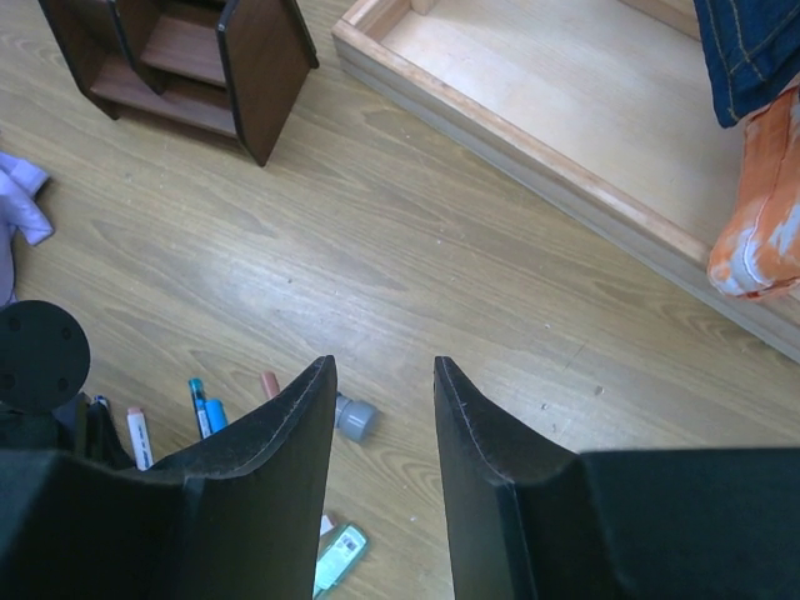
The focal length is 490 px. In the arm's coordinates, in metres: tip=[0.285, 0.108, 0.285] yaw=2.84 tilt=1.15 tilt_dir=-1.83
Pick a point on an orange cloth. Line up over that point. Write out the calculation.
Orange cloth: pixel (754, 263)
Spot straight below the gripper: (428, 416)
Error right in the image ≈ 0.217 m
Error up in the image ≈ 0.084 m
Image right, in the arm's axes = (cos(yaw), sin(yaw)) = (cos(2.84), sin(2.84)) = (-0.955, 0.297)
Image up, in the arm's axes = (-sin(yaw), cos(yaw)) = (-0.297, -0.955)
Move = error right × image right + error up × image up = 0.217 × (-0.955, 0.297) + 0.084 × (-0.297, -0.955) = (-0.232, -0.016) m
Goal = tip + move = (0.285, 0.108) + (-0.232, -0.016) = (0.053, 0.092) m
Distance to move = √((-0.232)² + (-0.016)²) = 0.233 m
Lined up already (within 0.02 m)? 0.233 ≥ 0.02, so no
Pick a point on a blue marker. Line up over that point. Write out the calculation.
Blue marker: pixel (195, 386)
Spot straight below the gripper: (428, 416)
Error right in the image ≈ -0.203 m
Error up in the image ≈ 0.027 m
Image right, in the arm's axes = (cos(yaw), sin(yaw)) = (cos(2.84), sin(2.84)) = (-0.955, 0.297)
Image up, in the arm's axes = (-sin(yaw), cos(yaw)) = (-0.297, -0.955)
Move = error right × image right + error up × image up = -0.203 × (-0.955, 0.297) + 0.027 × (-0.297, -0.955) = (0.186, -0.086) m
Goal = tip + move = (0.285, 0.108) + (0.186, -0.086) = (0.471, 0.022) m
Distance to move = √(0.186² + (-0.086)²) = 0.205 m
Lined up already (within 0.02 m)? 0.205 ≥ 0.02, so no
